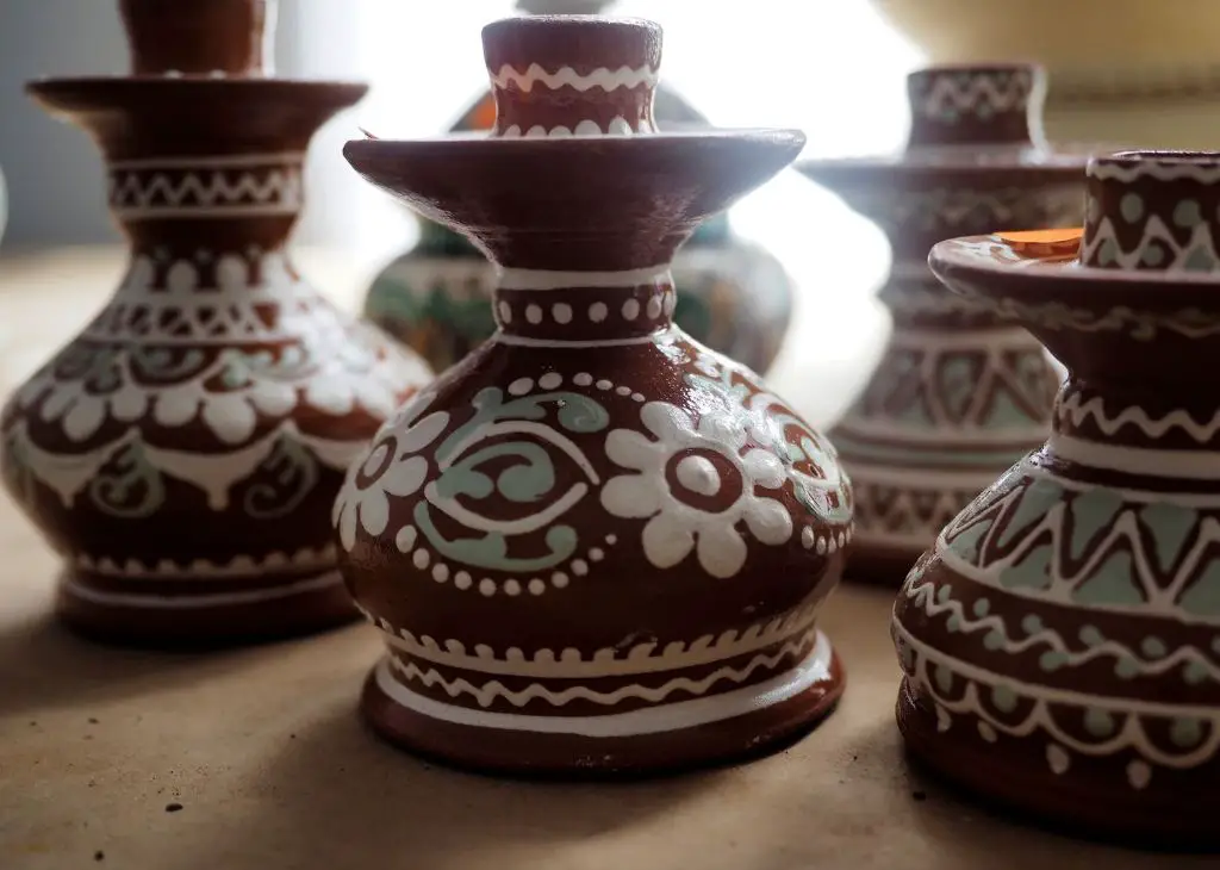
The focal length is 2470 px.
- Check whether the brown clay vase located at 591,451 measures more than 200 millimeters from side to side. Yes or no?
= no
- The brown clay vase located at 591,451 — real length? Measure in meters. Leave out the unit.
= 0.139
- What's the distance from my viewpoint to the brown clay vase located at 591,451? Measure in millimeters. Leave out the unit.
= 453
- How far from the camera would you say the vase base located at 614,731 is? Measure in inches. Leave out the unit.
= 17.9
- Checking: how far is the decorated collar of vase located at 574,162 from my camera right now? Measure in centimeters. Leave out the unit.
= 43.8
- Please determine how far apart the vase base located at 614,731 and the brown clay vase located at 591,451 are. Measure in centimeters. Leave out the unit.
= 5.2
